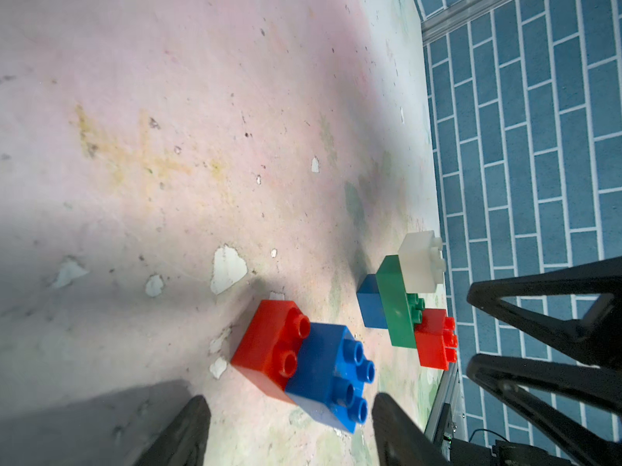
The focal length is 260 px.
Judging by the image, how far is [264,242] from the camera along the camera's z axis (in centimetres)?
12.6

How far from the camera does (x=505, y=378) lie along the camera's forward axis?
138 millimetres

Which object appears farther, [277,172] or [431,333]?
[431,333]

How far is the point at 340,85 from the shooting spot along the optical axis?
0.221 metres

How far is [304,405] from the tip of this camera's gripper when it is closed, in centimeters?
1.4

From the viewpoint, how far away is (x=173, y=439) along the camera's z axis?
0.215 ft

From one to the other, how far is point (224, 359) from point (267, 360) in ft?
0.061

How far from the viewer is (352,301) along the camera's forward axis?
0.203 m

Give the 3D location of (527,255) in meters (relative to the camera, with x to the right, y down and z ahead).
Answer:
(0.455, 0.047, 0.591)

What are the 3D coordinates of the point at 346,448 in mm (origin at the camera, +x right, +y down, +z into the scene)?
(24, 140, 175)

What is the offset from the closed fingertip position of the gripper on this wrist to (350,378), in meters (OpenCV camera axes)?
(0.024, 0.001, 0.016)

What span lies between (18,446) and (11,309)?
3.0cm

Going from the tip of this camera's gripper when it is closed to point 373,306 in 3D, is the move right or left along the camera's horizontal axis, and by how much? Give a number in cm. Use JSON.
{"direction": "right", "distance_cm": 5.6}

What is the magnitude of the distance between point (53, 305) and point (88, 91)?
56 millimetres

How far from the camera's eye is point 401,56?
0.431m

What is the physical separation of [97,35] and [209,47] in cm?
4.4

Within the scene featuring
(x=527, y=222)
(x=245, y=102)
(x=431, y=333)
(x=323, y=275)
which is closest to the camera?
(x=245, y=102)

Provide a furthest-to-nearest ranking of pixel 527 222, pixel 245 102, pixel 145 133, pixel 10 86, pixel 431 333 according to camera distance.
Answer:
pixel 527 222 → pixel 431 333 → pixel 245 102 → pixel 145 133 → pixel 10 86

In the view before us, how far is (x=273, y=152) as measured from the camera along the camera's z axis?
0.140 meters

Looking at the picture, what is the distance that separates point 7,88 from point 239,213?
0.241 ft

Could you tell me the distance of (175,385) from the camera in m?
0.083

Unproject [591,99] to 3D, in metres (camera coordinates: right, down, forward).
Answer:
(0.508, -0.226, 0.539)

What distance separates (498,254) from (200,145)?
0.696 metres

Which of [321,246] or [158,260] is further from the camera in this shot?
[321,246]

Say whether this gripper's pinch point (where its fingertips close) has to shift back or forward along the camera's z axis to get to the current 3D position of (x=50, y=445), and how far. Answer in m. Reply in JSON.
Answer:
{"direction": "back", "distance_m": 0.036}

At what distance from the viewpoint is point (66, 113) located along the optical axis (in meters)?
0.068

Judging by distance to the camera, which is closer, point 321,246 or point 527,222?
point 321,246
